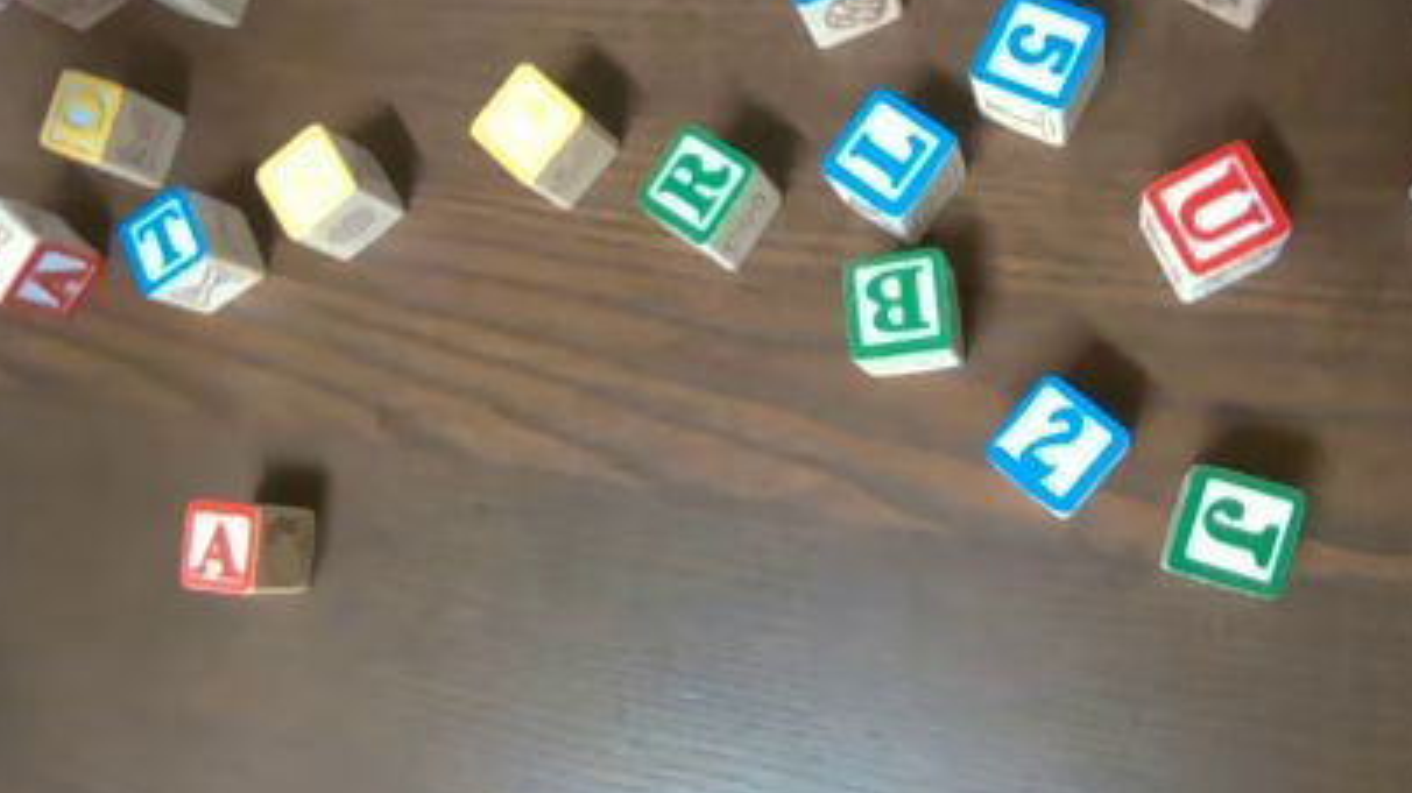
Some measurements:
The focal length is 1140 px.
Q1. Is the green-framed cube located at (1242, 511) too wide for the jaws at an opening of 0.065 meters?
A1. No.

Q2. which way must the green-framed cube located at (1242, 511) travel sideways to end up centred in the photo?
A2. Left.

